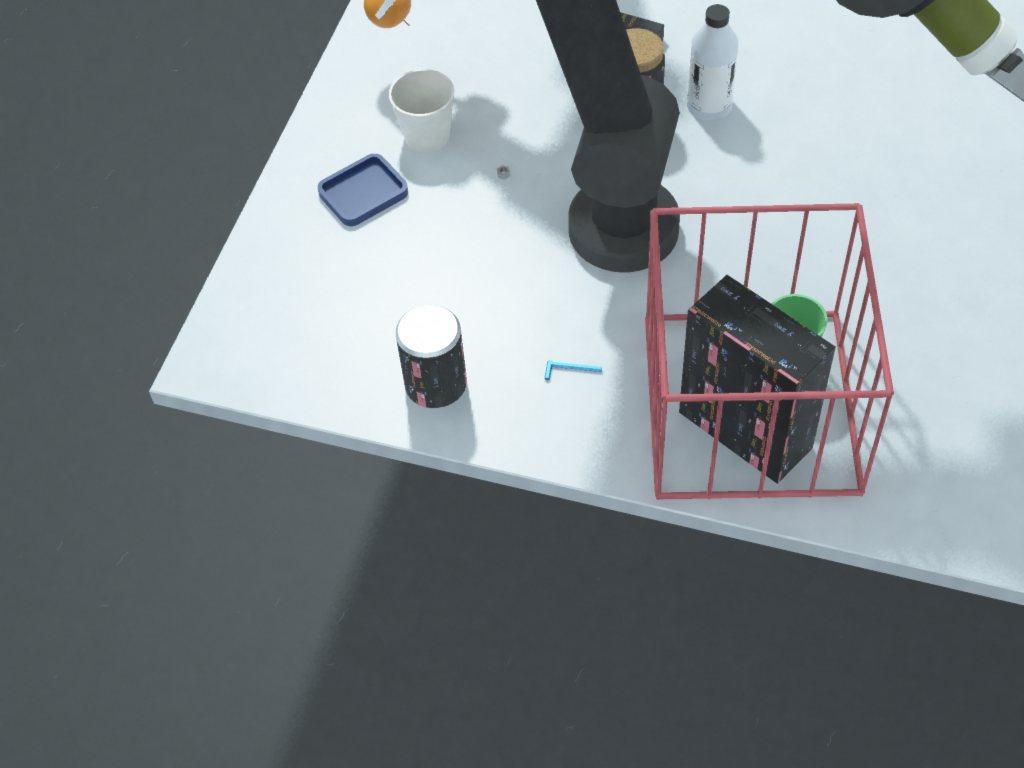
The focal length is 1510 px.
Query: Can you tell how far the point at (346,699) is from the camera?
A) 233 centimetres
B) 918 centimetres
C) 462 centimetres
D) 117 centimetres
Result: A) 233 centimetres
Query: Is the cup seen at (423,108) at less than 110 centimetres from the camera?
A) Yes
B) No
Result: B) No
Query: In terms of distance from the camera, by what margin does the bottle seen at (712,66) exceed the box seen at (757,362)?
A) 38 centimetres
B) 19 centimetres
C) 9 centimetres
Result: A) 38 centimetres
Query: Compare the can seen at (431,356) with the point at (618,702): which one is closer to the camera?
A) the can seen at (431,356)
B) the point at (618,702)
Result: A) the can seen at (431,356)
